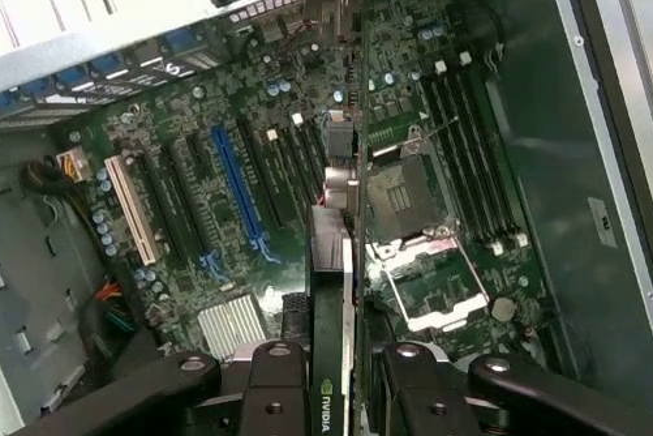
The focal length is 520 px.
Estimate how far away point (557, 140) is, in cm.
30.9
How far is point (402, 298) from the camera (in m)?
0.41
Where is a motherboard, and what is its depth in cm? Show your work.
Position in the image: (205, 170)
Endpoints: (97, 225), (502, 150)
Size in pixels = sqrt((502 - 97)**2 + (225 - 150)**2) = 412 px
Real size ~ 31.9 cm
Distance from the camera = focal length * real size / size in pixels = 520 * 31.9 / 412 = 40.3 cm
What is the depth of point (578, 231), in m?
0.33
